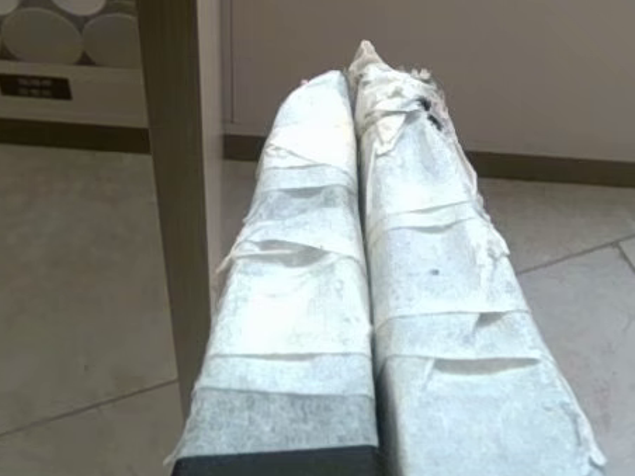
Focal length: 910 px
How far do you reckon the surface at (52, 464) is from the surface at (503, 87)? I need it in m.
Best guess: 0.521 m.
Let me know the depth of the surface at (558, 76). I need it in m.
0.838 m, roughly.
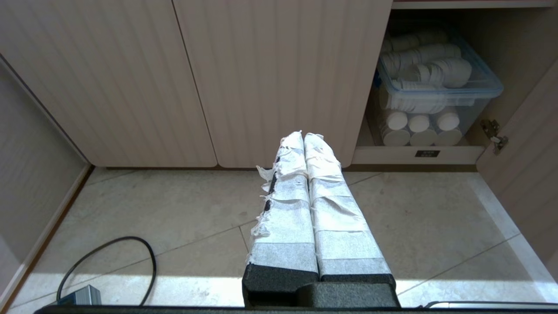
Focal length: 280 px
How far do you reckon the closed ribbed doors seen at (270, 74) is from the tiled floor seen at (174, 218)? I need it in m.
Best guess: 0.519 m.
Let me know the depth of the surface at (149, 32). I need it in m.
0.588 m, roughly.
